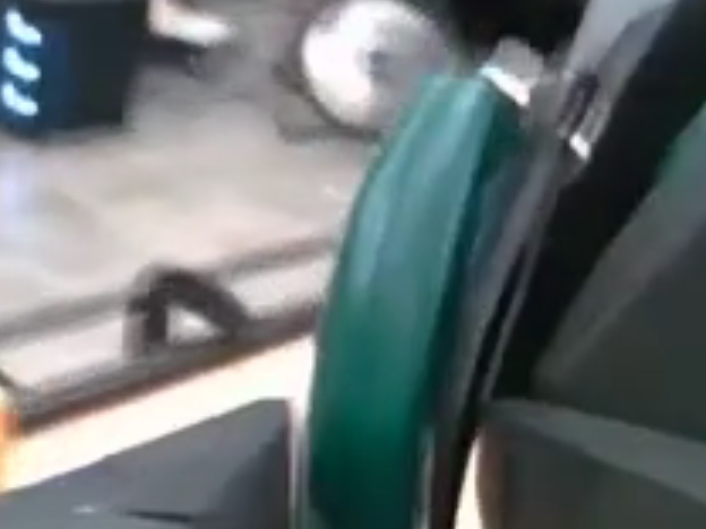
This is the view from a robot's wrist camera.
How far into the scene is point column 293, row 218, counting from the camera in m? Reply in plain English. The depth of point column 293, row 218 is 3.50 meters.
Of point column 256, row 72 and point column 198, row 208, which one is farther from the camera? Reply in plain English. Ranking point column 198, row 208 and point column 256, row 72 by depth, the farther comes out as point column 256, row 72.
closest to cam between point column 181, row 286 and point column 42, row 89? Reply in plain English. From the camera's viewpoint, the closer of point column 181, row 286 and point column 42, row 89 is point column 181, row 286.
What's farther from the viewpoint: point column 59, row 198 or point column 385, row 228? Reply in plain English. Depth comparison of point column 59, row 198 and point column 385, row 228: the farther is point column 59, row 198.
